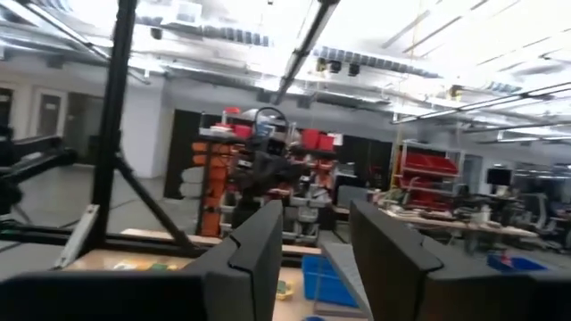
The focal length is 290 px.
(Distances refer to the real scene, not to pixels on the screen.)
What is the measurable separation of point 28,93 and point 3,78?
376mm

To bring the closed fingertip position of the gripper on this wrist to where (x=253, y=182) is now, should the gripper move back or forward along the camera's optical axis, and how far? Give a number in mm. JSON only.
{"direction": "forward", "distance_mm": 472}

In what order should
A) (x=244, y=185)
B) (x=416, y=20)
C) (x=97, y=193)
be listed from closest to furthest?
(x=244, y=185)
(x=97, y=193)
(x=416, y=20)

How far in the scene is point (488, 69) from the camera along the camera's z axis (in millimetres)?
4307

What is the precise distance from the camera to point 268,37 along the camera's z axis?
4.074m

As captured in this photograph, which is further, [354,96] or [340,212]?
[354,96]

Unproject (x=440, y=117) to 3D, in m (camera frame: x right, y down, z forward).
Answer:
(2.651, -0.764, 4.959)

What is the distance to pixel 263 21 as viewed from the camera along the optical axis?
3839 millimetres

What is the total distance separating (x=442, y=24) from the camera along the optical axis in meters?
3.652

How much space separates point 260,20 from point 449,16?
236.3 cm

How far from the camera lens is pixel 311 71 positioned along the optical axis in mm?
4923

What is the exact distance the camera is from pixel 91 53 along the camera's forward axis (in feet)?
15.066

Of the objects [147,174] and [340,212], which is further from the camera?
[147,174]

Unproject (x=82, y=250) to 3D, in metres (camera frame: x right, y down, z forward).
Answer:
(-0.479, 0.208, 0.668)

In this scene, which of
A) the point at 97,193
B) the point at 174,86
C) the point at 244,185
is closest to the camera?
the point at 244,185

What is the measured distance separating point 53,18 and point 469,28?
215.48 inches

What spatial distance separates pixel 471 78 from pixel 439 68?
57.7cm

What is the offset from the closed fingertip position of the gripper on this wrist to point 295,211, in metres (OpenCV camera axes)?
(0.063, 0.403, 2.308)

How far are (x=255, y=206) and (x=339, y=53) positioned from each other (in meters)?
4.118

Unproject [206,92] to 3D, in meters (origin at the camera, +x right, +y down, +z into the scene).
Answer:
(-1.344, -1.155, 4.809)

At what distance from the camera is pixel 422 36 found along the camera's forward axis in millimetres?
3874

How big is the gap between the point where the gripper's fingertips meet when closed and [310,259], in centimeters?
62.4

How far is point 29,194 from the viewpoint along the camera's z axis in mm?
3614

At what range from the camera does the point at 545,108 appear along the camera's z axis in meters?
4.795

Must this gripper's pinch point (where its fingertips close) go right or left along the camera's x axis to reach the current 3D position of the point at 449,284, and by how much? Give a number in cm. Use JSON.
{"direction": "right", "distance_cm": 1.8}

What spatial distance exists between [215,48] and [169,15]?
2.756 ft
